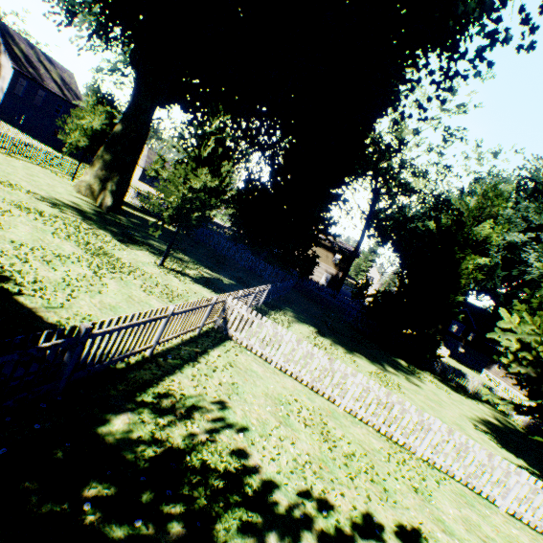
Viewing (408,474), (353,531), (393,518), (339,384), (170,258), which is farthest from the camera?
(170,258)

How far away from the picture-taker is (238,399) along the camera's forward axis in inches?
290

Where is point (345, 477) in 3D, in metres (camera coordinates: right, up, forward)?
(1.58, -4.40, 6.62)

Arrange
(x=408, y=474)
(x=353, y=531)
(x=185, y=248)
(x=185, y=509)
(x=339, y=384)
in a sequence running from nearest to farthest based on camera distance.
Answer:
1. (x=185, y=509)
2. (x=353, y=531)
3. (x=408, y=474)
4. (x=339, y=384)
5. (x=185, y=248)

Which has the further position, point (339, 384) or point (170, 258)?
point (170, 258)

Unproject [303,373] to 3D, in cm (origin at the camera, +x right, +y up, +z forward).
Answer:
(102, -327, 992)

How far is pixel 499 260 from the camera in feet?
123

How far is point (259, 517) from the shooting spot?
4670 mm

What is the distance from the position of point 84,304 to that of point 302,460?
6.45 metres

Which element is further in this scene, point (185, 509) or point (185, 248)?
point (185, 248)

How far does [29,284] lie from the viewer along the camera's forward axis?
7450 mm

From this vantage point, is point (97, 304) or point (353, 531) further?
point (97, 304)

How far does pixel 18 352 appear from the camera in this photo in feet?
12.3

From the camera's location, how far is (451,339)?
53384 mm

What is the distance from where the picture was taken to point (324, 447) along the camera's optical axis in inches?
286

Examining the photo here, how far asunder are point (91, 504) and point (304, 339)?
12.1m

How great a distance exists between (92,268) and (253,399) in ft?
22.4

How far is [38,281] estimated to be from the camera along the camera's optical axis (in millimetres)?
7840

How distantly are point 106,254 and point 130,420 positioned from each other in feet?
29.1

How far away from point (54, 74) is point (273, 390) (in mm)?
55123

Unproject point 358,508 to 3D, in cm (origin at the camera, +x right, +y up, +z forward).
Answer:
(167, -453, 595)

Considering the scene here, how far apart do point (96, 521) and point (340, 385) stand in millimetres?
7430

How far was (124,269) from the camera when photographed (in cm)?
1173
